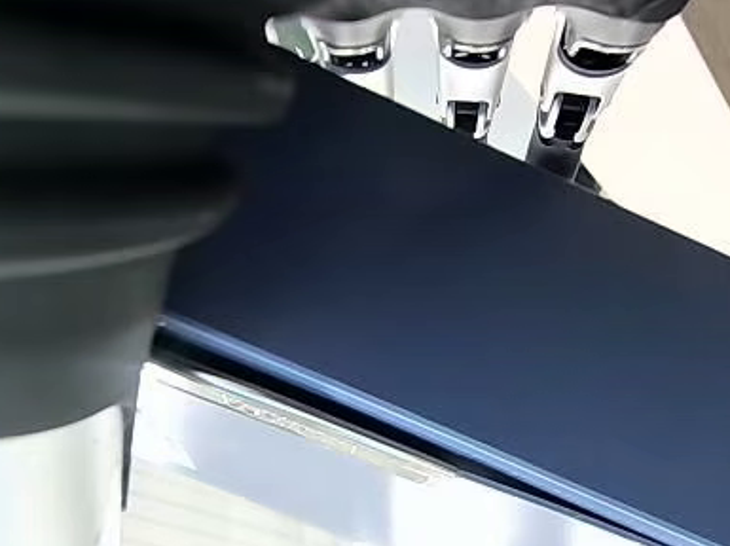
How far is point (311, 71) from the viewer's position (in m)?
0.103

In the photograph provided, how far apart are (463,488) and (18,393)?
0.075m

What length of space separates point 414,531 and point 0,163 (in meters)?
0.130

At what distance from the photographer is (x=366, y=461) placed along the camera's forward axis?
10.2cm

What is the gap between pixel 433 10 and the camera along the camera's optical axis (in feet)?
0.320

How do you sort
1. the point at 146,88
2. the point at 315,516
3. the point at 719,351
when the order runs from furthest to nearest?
the point at 315,516 > the point at 719,351 > the point at 146,88

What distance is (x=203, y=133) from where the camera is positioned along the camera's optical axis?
61mm

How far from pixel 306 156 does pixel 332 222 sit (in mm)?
12

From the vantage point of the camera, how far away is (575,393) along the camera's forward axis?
106mm

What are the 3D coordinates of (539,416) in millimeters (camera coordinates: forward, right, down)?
(105, 30, 25)

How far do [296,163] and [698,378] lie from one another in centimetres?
7.9

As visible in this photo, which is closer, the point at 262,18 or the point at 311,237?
the point at 262,18

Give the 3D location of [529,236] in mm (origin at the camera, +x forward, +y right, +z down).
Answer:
(110, 30, -6)

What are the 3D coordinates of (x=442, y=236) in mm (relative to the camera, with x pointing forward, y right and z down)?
(105, 13, -6)

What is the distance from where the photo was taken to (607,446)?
0.350 ft

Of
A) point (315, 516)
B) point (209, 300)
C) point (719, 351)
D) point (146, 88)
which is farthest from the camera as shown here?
point (315, 516)

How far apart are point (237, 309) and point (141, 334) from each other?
0.021 meters

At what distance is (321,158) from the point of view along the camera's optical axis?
0.102m

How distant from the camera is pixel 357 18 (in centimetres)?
9.8

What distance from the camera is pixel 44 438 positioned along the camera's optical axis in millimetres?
63

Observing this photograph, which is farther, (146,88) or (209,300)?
(209,300)

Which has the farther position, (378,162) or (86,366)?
(378,162)

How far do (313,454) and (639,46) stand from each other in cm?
9.3
